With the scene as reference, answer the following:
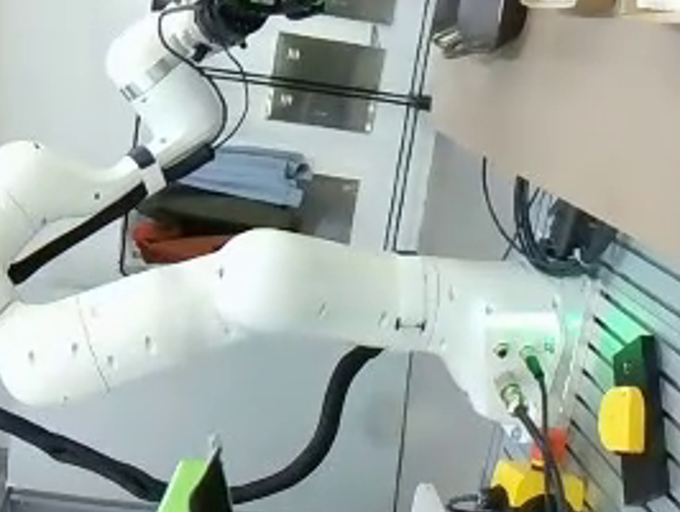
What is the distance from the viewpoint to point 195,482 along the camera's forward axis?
13.1cm

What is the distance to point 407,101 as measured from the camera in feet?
14.279

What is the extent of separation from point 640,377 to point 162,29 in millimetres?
720

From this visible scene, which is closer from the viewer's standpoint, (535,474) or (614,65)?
(614,65)

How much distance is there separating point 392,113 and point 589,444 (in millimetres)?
3570

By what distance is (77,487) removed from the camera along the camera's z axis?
4664 millimetres

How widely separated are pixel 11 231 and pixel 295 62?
3.354 m

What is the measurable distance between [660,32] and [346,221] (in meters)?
3.897

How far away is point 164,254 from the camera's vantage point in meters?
4.206

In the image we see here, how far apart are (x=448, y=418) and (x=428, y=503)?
108.94 inches

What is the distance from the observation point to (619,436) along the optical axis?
0.788 meters

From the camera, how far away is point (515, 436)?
0.990 m

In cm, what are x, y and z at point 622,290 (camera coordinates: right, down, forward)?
(27.7, 3.6, 88.5)

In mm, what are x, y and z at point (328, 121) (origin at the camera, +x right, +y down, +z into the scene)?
(-60, -630, 4346)

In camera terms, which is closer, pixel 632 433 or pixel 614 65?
pixel 614 65

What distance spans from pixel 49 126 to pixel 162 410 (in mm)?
1475

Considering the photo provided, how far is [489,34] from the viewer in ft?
2.828

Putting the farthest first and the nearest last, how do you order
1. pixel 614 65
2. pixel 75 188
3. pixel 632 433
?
pixel 75 188 → pixel 632 433 → pixel 614 65

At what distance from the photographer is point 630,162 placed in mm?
583

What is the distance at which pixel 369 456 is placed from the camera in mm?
4816

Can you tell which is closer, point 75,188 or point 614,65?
point 614,65

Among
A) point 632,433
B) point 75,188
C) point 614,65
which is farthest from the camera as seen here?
point 75,188

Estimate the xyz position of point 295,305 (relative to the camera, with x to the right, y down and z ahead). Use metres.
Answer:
(-0.047, 0.051, 0.953)
